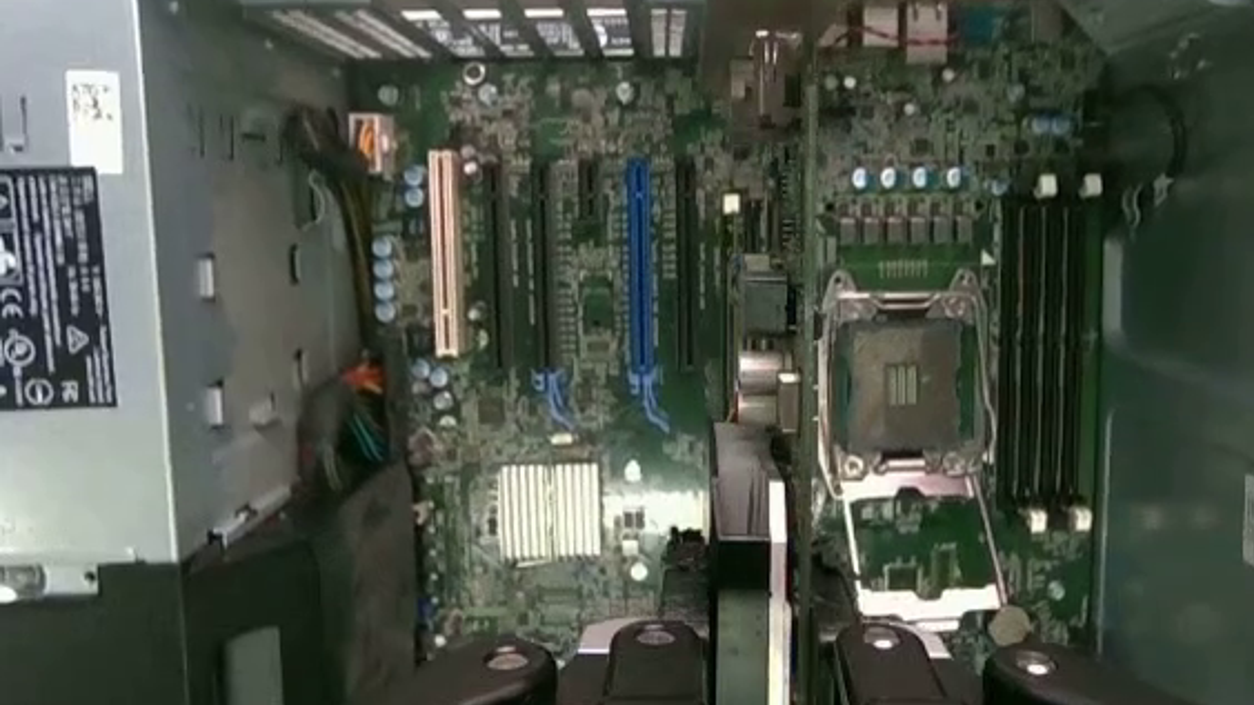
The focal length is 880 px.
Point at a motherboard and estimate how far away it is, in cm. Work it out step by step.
Pixel: (594, 252)
Edge pixels: (390, 386), (1093, 317)
Span in the image = sqrt((1093 - 390)^2 + (386 - 317)^2) = 706 px
Physical span ≈ 31.2 cm
Distance = focal length * physical span / span in the image = 880 * 31.2 / 706 = 38.9 cm
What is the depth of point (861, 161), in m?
0.38
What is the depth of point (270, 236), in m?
0.30
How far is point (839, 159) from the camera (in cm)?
38.4
